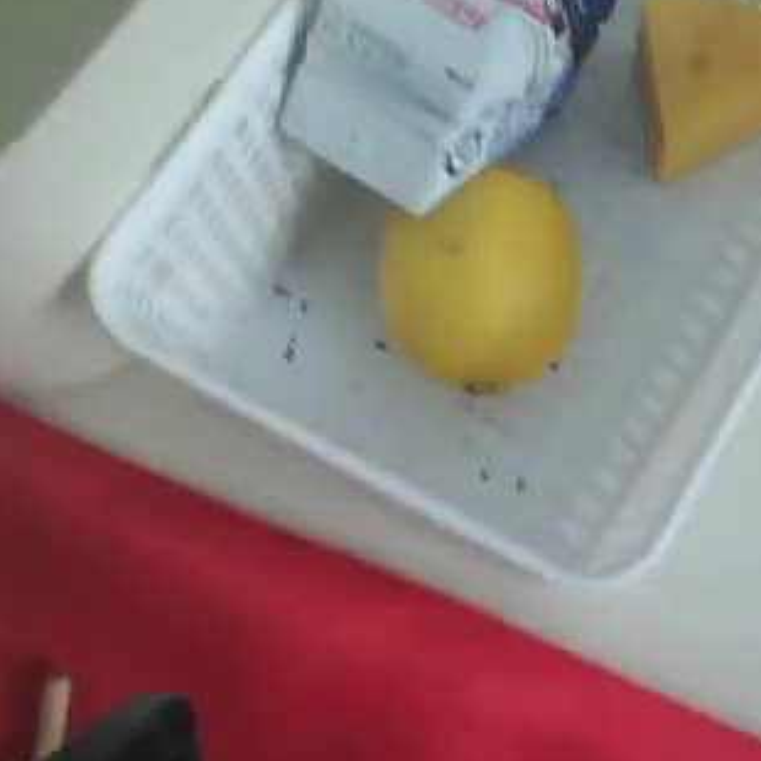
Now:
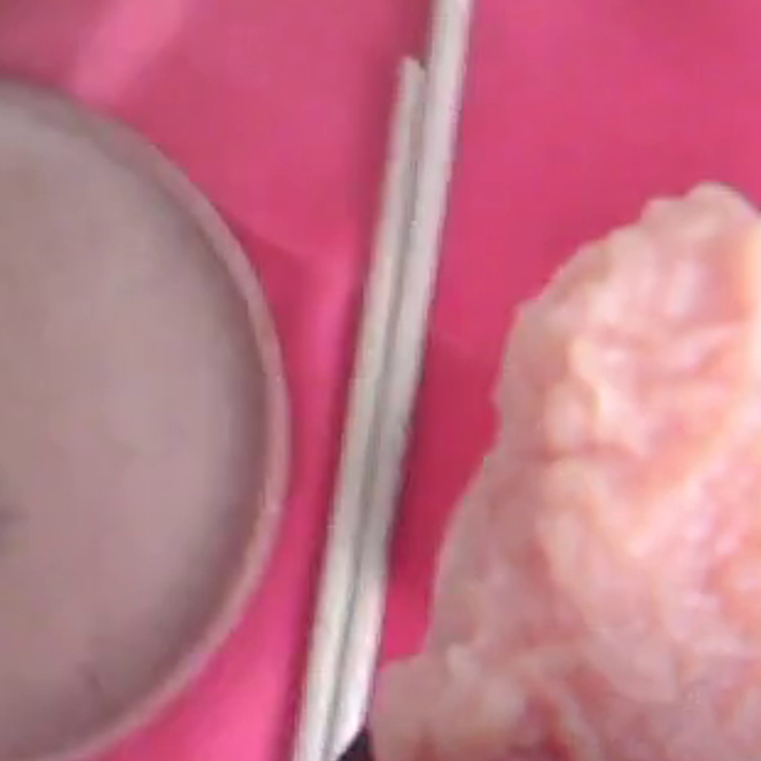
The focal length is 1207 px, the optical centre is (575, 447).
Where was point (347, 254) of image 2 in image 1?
out of view
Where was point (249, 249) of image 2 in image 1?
out of view
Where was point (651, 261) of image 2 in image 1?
out of view
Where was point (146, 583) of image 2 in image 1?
out of view
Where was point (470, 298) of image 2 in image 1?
out of view
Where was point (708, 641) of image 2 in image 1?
out of view
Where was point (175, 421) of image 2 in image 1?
out of view
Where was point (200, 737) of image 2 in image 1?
out of view
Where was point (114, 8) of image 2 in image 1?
out of view
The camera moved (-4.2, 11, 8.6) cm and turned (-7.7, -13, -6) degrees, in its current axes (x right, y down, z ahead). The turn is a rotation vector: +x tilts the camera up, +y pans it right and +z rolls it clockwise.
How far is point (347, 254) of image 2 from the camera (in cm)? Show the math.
Same point in image 1: out of view, so can't triangulate
Depth by eye ≈ 27.0 cm
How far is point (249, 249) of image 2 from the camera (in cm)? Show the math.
Same point in image 1: out of view, so can't triangulate
Depth by eye ≈ 27.3 cm
